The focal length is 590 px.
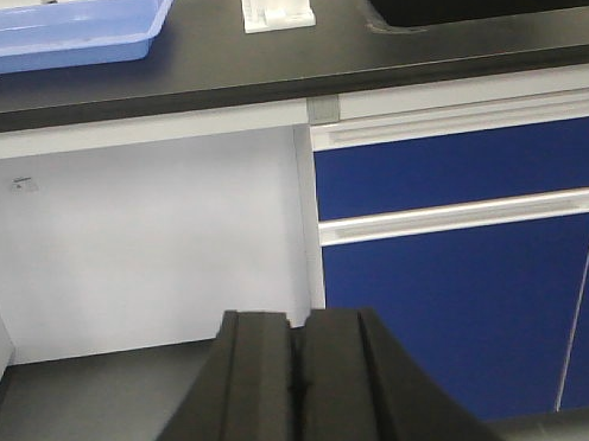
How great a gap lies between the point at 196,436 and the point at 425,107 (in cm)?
66.6

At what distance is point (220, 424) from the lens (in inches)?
3.32

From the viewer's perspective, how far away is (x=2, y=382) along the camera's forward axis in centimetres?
131.2

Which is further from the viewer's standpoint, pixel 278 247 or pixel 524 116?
pixel 278 247

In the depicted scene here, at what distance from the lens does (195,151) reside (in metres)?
1.113

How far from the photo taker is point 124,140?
2.277 ft

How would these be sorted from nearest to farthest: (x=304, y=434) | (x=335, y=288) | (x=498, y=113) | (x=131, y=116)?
(x=304, y=434) → (x=131, y=116) → (x=498, y=113) → (x=335, y=288)

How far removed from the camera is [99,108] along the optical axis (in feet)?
2.162

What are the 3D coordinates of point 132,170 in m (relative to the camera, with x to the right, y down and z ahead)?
(-0.311, -0.096, 1.121)

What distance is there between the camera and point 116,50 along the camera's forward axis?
29.09 inches

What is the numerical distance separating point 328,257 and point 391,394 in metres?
0.732

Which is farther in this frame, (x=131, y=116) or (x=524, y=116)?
(x=524, y=116)

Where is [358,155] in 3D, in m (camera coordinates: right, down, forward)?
(0.081, -0.082, 0.740)

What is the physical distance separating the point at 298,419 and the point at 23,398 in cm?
136.5

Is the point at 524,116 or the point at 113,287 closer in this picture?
the point at 524,116

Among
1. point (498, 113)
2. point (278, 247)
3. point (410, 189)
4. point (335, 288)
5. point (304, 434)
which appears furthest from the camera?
point (278, 247)

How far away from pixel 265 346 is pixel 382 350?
0.020m

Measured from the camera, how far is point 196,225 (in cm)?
120.1

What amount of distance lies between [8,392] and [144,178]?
0.580m

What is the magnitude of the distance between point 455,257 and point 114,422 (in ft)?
2.550

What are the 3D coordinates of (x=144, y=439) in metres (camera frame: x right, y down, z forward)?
(-0.295, 0.430, 1.172)

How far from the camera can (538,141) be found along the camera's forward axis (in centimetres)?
74.8

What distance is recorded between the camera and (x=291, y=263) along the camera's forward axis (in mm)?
1275
